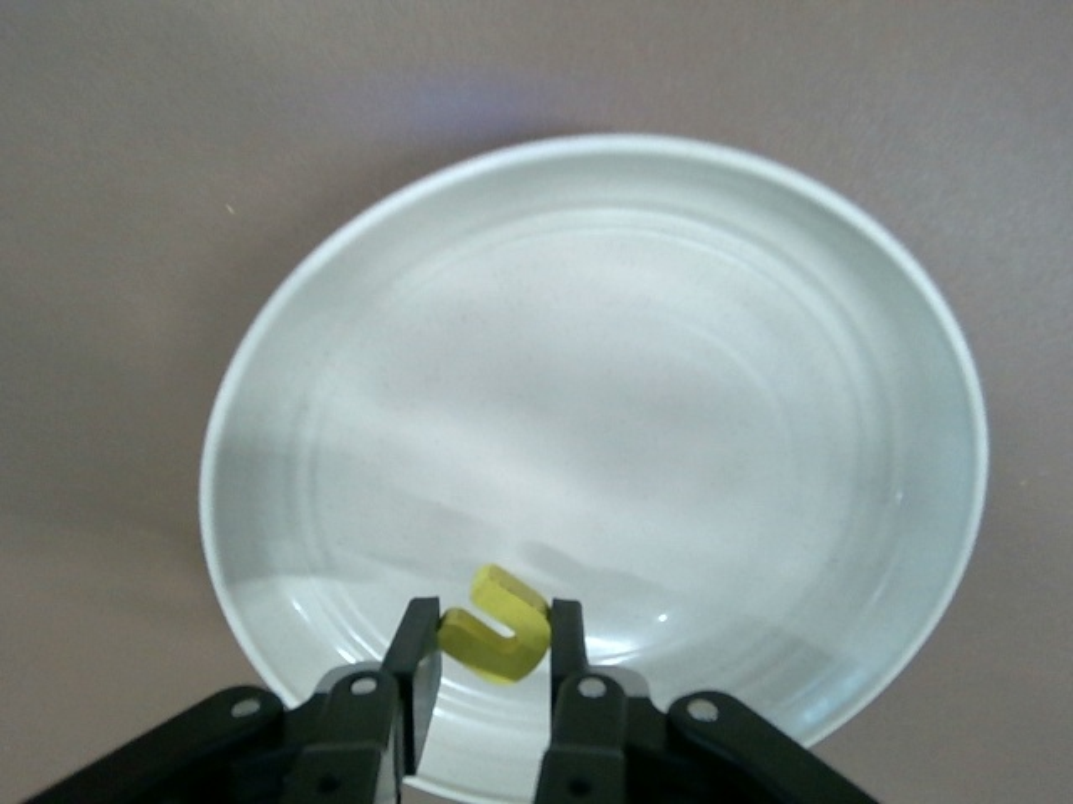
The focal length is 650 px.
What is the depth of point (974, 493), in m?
0.164
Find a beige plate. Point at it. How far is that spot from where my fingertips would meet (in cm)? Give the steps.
Where the fingertips would meet: pixel (497, 640), depth ≈ 16.4 cm
Beige plate: pixel (671, 352), depth ≈ 16.8 cm
Ahead = object depth − fingertip depth = 16.8 − 16.4 = 0.4 cm
Right of the fingertips ≈ 4.5 cm
Down from the fingertips ≈ -7.3 cm
Total distance = √(ahead² + right² + down²) = √(0.4² + 4.5² + (-7.3)²) = 8.6 cm
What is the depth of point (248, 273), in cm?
16.0
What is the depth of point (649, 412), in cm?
17.4
